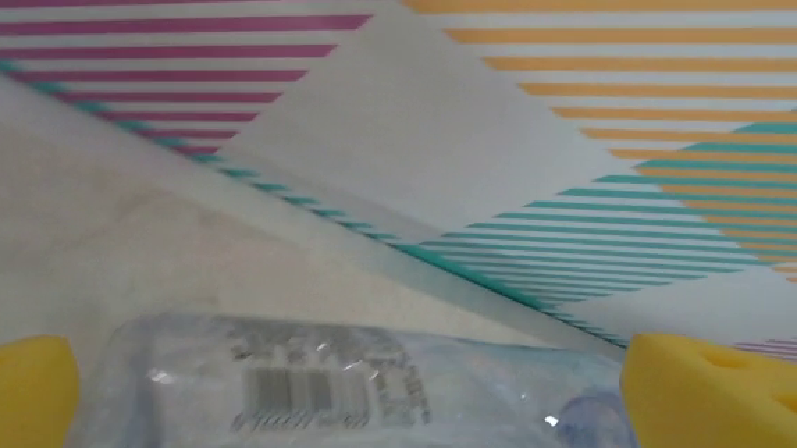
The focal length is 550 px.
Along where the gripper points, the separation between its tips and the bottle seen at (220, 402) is 6 mm.
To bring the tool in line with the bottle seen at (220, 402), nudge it left.
